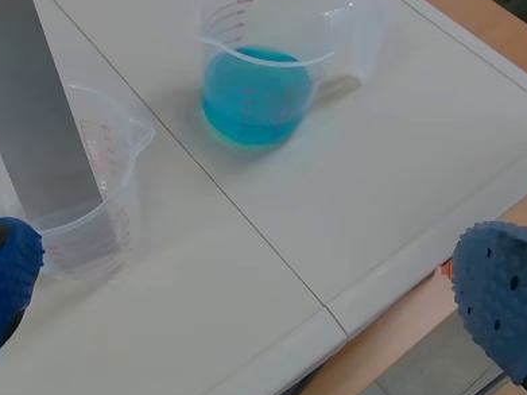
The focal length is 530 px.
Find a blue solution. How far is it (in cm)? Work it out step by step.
Location: (255, 104)
Edges: (204, 92), (305, 110)
Span in pixels = sqrt((305 - 204)^2 + (110 - 92)^2) = 103 px
True span ≈ 7.0 cm
Depth = focal length * true span / span in pixels = 530 * 7.0 / 103 = 36.0 cm
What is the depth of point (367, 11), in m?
0.364
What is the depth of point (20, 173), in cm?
29.3
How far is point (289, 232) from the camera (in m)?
0.348
